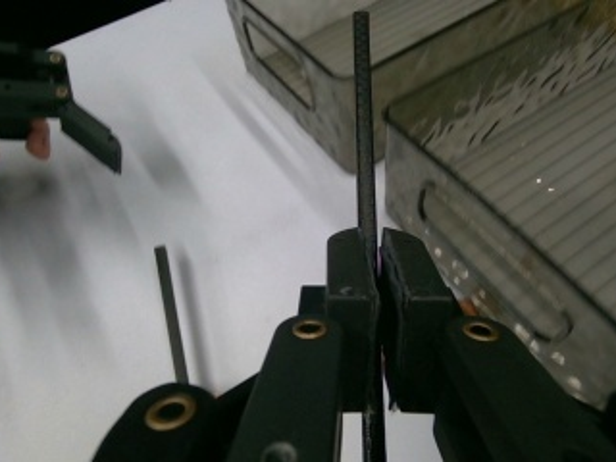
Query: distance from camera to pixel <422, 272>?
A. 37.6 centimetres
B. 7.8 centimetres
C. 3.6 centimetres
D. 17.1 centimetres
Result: B
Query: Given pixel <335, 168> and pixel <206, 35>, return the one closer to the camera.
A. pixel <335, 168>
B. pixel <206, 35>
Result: A
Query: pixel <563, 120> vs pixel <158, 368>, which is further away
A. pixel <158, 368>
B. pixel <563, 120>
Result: B
